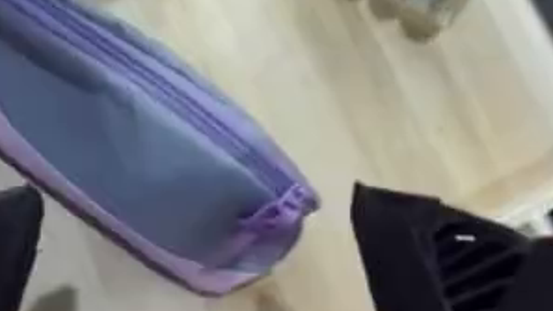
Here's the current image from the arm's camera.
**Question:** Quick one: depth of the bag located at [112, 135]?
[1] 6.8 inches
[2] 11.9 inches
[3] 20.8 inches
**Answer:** 2

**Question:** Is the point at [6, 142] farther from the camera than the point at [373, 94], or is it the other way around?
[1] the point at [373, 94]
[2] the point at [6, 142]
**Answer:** 1

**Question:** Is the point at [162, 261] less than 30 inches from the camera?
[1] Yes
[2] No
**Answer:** 1

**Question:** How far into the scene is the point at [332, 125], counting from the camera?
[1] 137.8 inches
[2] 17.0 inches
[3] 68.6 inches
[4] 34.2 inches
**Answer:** 2

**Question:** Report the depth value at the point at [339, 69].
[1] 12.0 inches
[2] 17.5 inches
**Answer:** 2

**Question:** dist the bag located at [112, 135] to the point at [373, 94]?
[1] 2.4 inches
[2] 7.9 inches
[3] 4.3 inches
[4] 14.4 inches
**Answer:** 2

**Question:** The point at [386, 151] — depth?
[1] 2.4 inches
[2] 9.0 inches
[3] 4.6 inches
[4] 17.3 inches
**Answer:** 4

